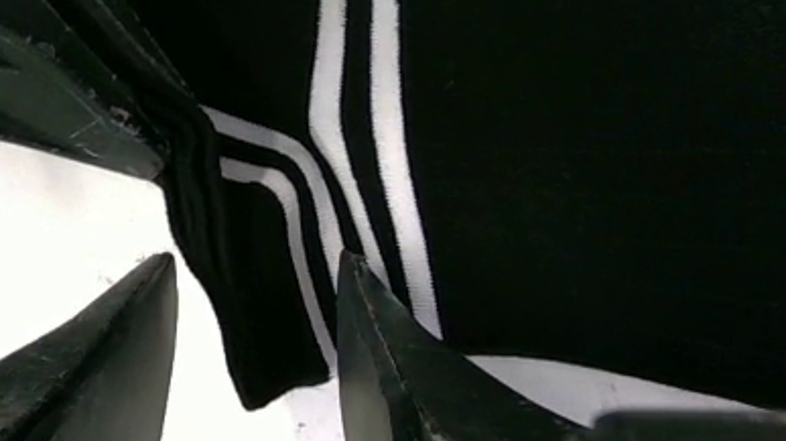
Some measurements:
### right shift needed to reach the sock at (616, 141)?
yes

